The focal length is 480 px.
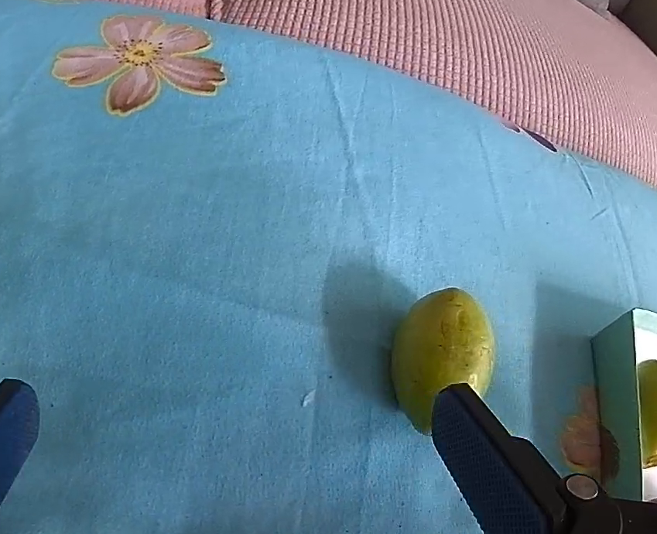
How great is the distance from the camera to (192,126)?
0.198 metres

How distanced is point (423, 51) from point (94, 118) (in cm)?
25.0

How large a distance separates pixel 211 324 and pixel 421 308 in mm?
73

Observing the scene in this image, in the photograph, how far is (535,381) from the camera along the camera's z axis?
19.5 centimetres

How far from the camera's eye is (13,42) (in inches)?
7.41

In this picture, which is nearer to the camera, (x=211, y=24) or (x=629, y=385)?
(x=629, y=385)

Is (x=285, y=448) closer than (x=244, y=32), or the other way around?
(x=285, y=448)

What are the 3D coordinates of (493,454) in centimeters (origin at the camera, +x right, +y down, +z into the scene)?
(3.5, 3.8, 8.8)

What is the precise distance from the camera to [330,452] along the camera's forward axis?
0.150 meters

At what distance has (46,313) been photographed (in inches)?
5.39

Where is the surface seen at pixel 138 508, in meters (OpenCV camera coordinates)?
(-0.053, 0.073, 0.120)

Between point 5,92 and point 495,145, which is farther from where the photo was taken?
point 495,145

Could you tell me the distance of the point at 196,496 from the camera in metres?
0.128

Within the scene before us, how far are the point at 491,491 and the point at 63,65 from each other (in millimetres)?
243

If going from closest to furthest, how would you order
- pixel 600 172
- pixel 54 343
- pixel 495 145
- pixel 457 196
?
pixel 54 343, pixel 457 196, pixel 495 145, pixel 600 172

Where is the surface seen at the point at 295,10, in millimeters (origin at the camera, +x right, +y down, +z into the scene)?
(-18, -190, 317)

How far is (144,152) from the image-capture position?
0.183 m

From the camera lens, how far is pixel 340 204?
7.99 inches

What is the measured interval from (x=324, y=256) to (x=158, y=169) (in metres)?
0.076

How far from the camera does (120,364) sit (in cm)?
14.0

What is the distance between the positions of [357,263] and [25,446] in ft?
0.453

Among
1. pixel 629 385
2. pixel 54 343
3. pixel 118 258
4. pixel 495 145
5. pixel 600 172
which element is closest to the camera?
pixel 54 343

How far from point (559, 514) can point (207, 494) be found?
3.99 inches
